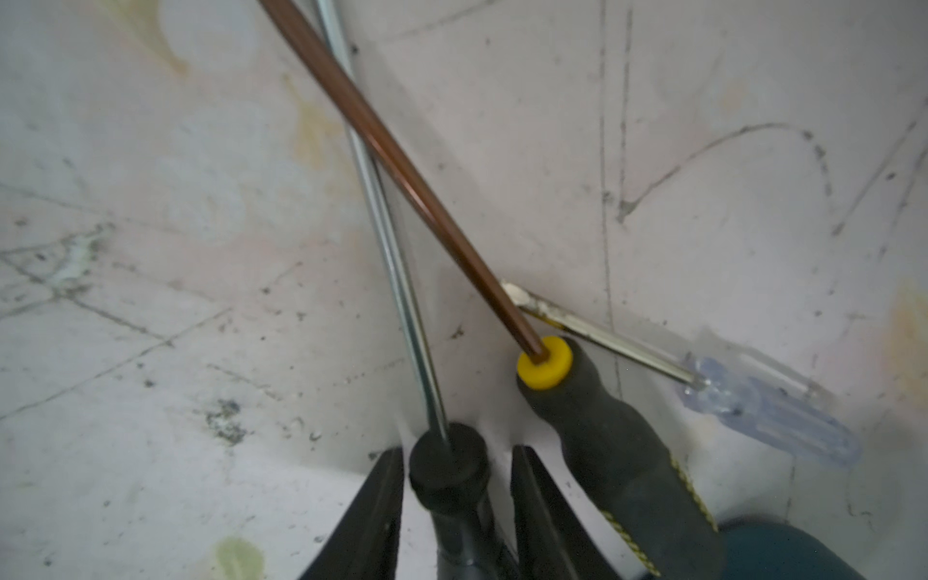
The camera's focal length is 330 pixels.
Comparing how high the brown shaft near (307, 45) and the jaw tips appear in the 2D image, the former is higher.
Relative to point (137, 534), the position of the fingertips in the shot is higher.
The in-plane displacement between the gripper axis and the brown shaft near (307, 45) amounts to 3 cm to the left and 10 cm up.
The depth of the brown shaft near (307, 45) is 6 cm.
